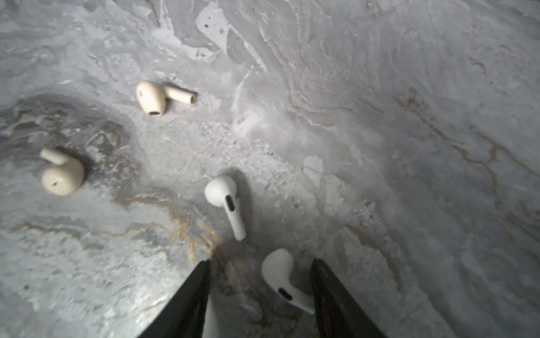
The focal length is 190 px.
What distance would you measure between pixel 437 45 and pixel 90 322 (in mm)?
249

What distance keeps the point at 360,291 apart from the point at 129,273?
12.2 cm

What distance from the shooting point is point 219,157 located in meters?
0.110

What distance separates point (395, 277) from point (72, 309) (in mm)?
169

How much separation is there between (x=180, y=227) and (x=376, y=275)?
107 millimetres

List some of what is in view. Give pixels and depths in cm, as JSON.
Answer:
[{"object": "white bud", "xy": [278, 275], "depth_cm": 9.2}]

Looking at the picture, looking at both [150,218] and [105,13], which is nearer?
[150,218]

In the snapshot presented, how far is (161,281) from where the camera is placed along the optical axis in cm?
9.9

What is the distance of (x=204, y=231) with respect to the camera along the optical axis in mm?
103

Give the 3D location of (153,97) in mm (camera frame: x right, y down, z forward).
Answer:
(-59, -35, 105)

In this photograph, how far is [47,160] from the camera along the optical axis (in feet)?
0.370

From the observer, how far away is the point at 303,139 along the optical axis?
0.364ft

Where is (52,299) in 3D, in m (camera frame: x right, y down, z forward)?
(-0.110, 0.067, 0.099)

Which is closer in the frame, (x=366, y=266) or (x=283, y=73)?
(x=366, y=266)

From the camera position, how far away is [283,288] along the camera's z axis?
0.092m

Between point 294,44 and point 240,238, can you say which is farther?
point 294,44

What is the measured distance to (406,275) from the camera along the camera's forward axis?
3.83 inches

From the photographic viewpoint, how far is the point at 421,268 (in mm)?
98
